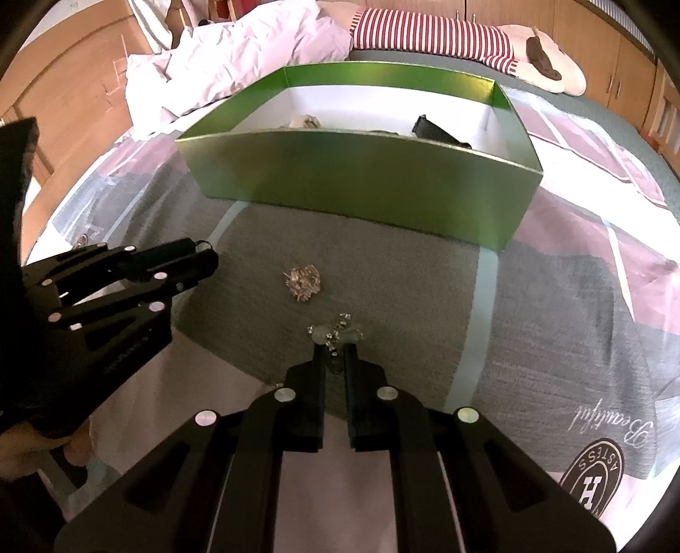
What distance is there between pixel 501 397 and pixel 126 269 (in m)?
0.230

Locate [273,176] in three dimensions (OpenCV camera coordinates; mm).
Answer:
(-46, -74, 178)

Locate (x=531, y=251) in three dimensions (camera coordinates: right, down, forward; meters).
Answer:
(0.148, -0.019, 0.157)

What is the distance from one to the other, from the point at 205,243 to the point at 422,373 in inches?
6.28

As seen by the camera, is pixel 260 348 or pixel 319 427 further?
pixel 260 348

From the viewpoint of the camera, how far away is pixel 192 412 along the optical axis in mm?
127

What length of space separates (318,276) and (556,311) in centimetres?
16.7

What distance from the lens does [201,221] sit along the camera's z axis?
21.4 cm

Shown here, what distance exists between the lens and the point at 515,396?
111mm

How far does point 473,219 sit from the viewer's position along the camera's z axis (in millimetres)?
147

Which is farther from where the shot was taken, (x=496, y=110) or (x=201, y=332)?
(x=496, y=110)

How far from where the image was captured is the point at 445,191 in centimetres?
13.8

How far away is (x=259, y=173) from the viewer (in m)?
0.179

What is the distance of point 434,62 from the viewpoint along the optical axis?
473 mm

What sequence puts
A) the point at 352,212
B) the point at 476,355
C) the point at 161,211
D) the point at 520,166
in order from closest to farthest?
the point at 520,166 < the point at 476,355 < the point at 352,212 < the point at 161,211

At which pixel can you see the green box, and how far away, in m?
[361,170], 0.149 m

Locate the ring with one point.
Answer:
[203, 245]

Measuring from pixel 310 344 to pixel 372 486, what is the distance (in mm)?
87

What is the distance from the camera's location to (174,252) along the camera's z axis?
0.480ft
